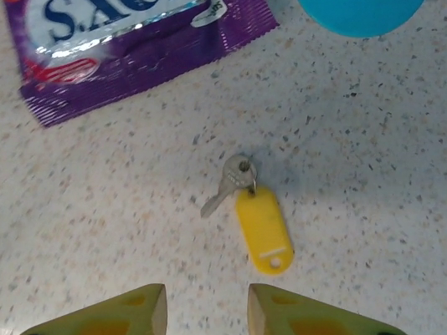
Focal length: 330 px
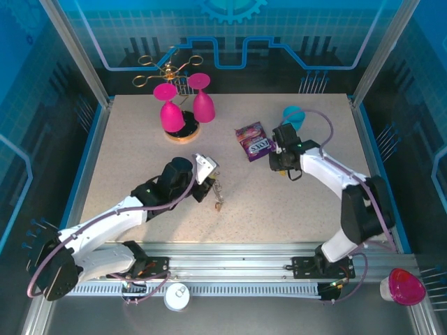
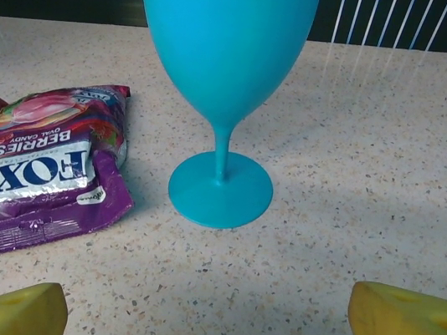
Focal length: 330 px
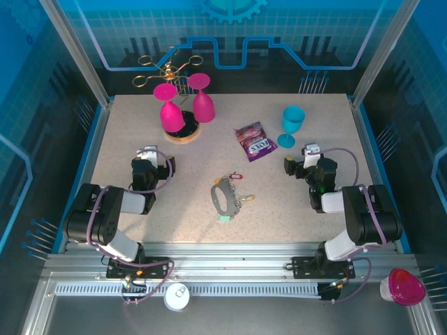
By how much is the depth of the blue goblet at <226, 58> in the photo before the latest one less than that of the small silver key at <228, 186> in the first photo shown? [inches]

1.6 inches

